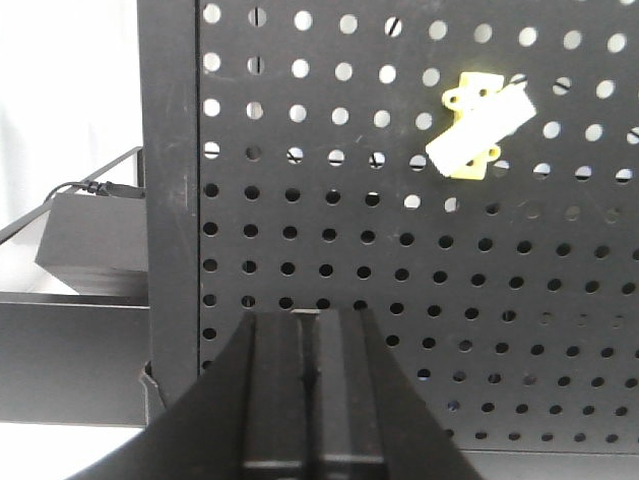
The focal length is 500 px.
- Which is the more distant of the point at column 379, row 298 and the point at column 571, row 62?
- the point at column 379, row 298
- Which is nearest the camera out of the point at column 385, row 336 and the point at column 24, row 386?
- the point at column 385, row 336
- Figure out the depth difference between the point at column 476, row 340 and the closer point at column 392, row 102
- ~3.6 centimeters
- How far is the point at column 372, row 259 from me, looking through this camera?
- ~19.6 centimeters
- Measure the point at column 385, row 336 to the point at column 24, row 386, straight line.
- ~17.7 centimeters
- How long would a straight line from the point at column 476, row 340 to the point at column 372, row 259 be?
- ~5.7 centimeters
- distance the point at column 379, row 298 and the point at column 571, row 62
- ~10.9 centimeters
